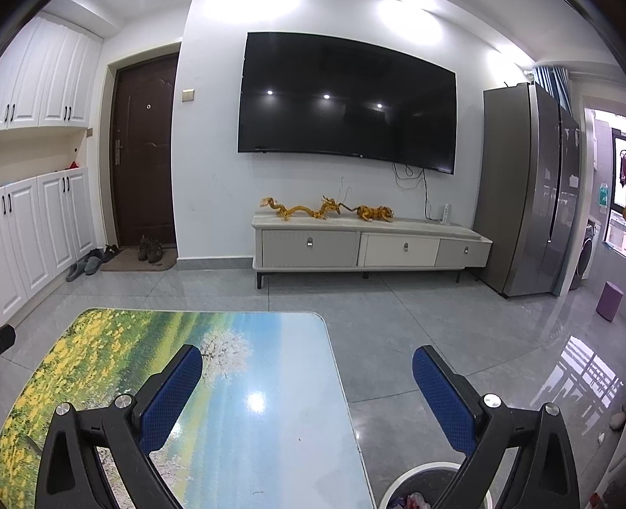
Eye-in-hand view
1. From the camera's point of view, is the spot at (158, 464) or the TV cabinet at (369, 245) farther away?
The TV cabinet at (369, 245) is the farther one.
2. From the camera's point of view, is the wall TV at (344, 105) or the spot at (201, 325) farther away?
The wall TV at (344, 105) is the farther one.
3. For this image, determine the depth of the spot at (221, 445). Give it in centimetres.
Maybe 22.0 cm.
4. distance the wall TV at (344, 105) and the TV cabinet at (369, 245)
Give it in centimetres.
I'd say 93.3 cm.
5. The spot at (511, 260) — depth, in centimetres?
I'd estimate 151.1 cm.
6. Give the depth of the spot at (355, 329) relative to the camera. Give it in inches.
Approximately 47.8 in.
